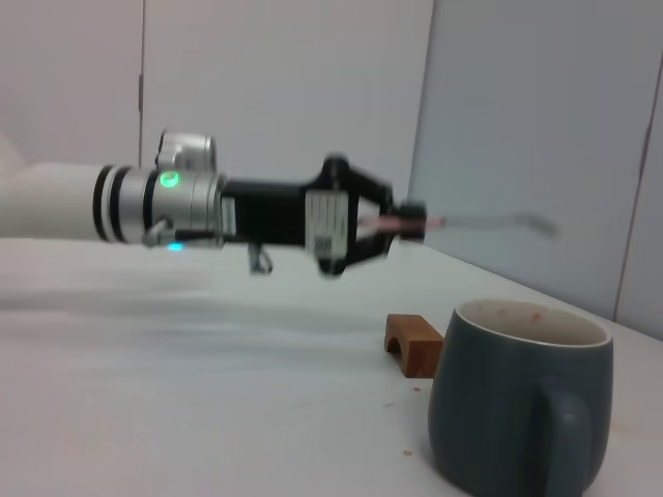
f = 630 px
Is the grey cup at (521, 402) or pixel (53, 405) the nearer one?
grey cup at (521, 402)

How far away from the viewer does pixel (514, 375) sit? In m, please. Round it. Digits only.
0.30

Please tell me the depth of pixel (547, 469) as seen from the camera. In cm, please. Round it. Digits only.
28

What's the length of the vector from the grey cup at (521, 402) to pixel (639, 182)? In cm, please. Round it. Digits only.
43

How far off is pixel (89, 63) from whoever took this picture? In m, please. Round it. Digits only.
0.77

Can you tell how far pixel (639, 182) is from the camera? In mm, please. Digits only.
637

